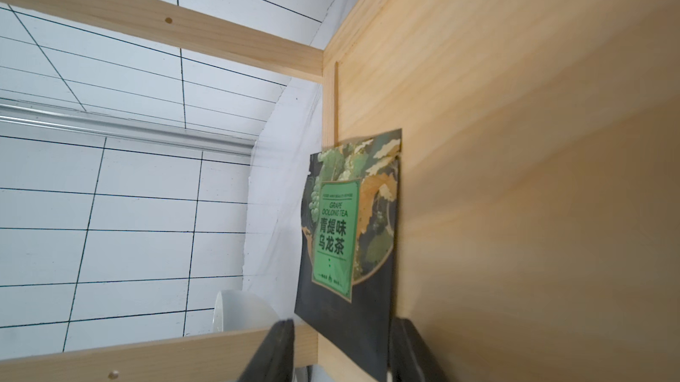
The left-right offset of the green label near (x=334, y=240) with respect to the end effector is 0.2 in left.
